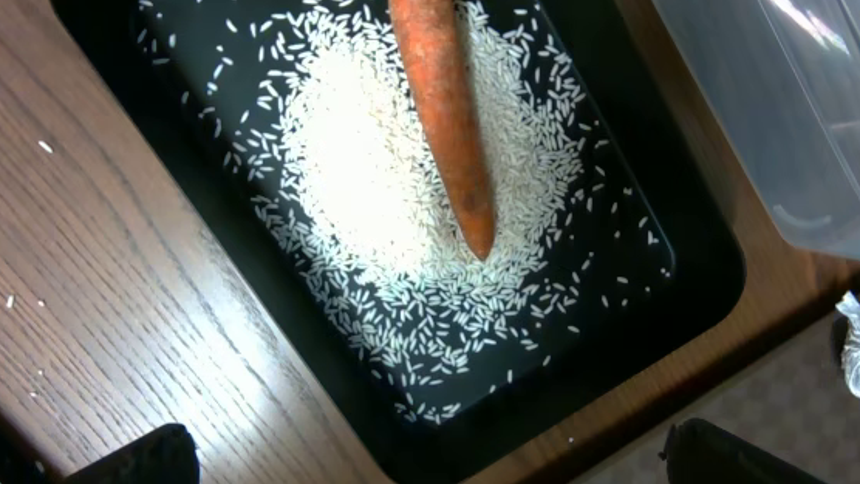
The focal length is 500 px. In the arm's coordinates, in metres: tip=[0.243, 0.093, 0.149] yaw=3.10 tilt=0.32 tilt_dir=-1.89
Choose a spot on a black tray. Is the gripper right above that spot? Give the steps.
Black tray: pixel (430, 455)
Going straight down, the gripper lands at: (398, 293)
Offset right in the picture: about 0.016 m
Offset up in the picture: about -0.080 m
Picture right, in the arm's axes = (cos(yaw), sin(yaw)) = (cos(3.10), sin(3.10)) = (-0.999, 0.042)
Picture up, in the arm's axes = (-sin(yaw), cos(yaw)) = (-0.042, -0.999)
Move = offset right * picture right + offset up * picture up = 0.016 * (-0.999, 0.042) + (-0.080) * (-0.042, -0.999) = (-0.013, 0.081) m
New position = tip + move = (0.243, 0.093) + (-0.013, 0.081) = (0.230, 0.174) m
Length of the move = sqrt((-0.013)^2 + 0.081^2) = 0.082 m
Lined up (within 0.02 m)? 0.082 >= 0.02, so no
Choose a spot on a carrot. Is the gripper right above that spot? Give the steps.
Carrot: pixel (419, 31)
Going straight down, the gripper lands at: (398, 293)
Offset right in the picture: about 0.007 m
Offset up in the picture: about 0.114 m
Picture right, in the arm's axes = (cos(yaw), sin(yaw)) = (cos(3.10), sin(3.10)) = (-0.999, 0.042)
Picture up, in the arm's axes = (-sin(yaw), cos(yaw)) = (-0.042, -0.999)
Move = offset right * picture right + offset up * picture up = 0.007 * (-0.999, 0.042) + 0.114 * (-0.042, -0.999) = (-0.012, -0.114) m
New position = tip + move = (0.243, 0.093) + (-0.012, -0.114) = (0.231, -0.021) m
Length of the move = sqrt((-0.012)^2 + (-0.114)^2) = 0.115 m
Lined up (within 0.02 m)? 0.115 >= 0.02, so no
